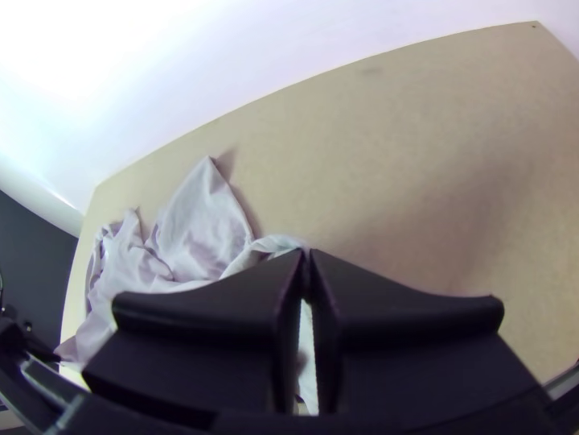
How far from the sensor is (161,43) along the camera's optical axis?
1.187 feet

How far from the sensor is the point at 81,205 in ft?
3.065

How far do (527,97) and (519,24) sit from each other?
180 millimetres

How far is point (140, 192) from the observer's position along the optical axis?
1.794 feet

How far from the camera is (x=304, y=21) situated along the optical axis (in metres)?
0.326

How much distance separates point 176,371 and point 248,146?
396 millimetres

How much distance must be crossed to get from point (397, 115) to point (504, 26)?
0.258 metres

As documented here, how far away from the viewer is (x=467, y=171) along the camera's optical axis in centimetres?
22.1

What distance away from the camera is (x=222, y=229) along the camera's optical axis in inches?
13.59

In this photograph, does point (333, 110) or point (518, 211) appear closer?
point (518, 211)

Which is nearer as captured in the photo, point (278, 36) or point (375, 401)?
point (375, 401)

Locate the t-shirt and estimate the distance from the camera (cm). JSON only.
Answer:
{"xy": [200, 217], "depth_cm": 37.6}

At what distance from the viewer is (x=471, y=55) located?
260mm

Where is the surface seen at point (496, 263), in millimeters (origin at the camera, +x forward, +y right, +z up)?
(179, 168, -43)

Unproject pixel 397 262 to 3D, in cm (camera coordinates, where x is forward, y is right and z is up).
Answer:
(22.8, 9.4, -4.1)

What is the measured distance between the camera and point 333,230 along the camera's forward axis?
27.5cm

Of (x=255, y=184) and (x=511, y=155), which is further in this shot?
(x=255, y=184)

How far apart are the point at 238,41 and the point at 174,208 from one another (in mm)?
279
